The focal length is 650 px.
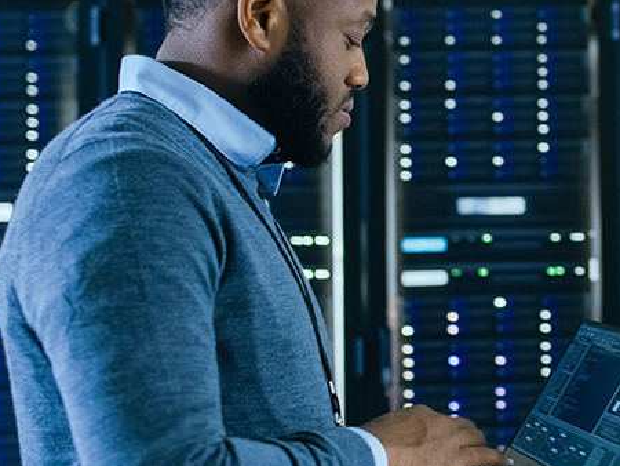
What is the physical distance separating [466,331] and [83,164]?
4.85 feet

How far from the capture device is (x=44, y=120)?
1.94 metres

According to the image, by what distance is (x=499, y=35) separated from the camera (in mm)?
1863

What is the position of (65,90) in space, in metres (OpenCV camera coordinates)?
(-0.70, -0.41, 1.94)

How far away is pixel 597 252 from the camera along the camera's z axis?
1.80 metres

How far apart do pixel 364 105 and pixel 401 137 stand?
0.15 m

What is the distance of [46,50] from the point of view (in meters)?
1.93

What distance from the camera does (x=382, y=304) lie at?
1797mm

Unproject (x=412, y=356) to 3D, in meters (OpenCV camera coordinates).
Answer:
(0.30, 0.36, 1.87)

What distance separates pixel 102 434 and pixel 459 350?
1486 mm

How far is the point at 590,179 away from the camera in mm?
1840

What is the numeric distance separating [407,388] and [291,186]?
2.19 ft

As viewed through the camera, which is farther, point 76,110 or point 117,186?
point 76,110

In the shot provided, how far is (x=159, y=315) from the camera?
52 cm

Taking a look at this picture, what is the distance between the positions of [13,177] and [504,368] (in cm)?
150

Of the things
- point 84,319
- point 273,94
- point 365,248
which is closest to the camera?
point 84,319

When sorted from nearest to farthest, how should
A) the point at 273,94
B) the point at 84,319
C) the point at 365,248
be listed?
the point at 84,319 < the point at 273,94 < the point at 365,248

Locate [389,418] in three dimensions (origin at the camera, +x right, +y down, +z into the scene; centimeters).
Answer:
(9, 21, 73)

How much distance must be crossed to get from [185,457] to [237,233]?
0.71ft

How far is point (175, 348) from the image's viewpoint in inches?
20.3

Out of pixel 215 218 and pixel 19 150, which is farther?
pixel 19 150

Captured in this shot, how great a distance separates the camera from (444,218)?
1.87 meters

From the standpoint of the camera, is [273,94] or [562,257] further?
[562,257]
